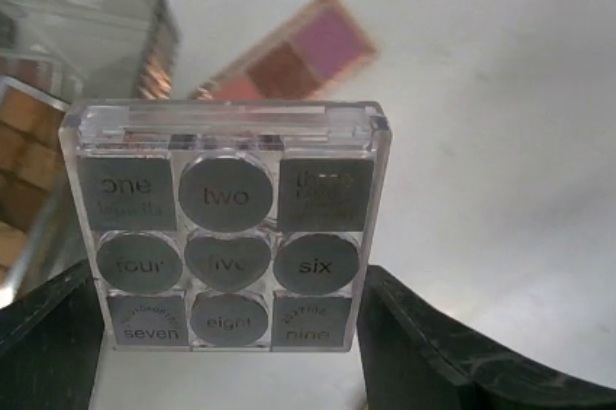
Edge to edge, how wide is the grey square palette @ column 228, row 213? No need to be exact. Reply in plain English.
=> The estimated width of the grey square palette @ column 228, row 213 is 6cm.
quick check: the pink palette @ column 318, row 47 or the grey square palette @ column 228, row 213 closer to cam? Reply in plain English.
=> Between the pink palette @ column 318, row 47 and the grey square palette @ column 228, row 213, the one that comes first in depth is the grey square palette.
